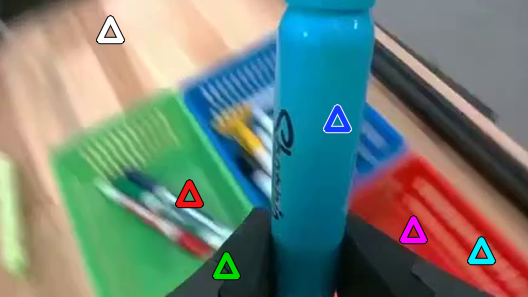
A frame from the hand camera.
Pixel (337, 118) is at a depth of 7 centimeters.
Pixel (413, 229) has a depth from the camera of 30 centimeters.
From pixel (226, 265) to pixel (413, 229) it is 26 centimeters.
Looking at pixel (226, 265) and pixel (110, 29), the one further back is pixel (110, 29).
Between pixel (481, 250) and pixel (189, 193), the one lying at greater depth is pixel (189, 193).
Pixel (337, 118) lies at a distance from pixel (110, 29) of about 46 centimeters.
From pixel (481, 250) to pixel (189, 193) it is 22 centimeters.
